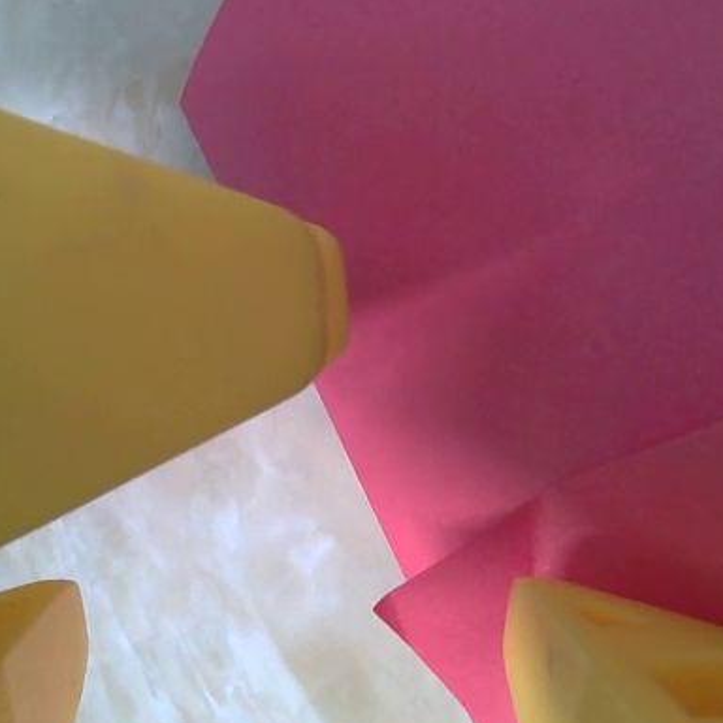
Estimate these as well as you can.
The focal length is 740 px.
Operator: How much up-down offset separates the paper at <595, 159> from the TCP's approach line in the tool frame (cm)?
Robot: up: 5.3cm
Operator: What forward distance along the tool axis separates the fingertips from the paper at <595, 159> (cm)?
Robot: 2.0cm
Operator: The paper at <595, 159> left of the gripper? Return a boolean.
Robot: false
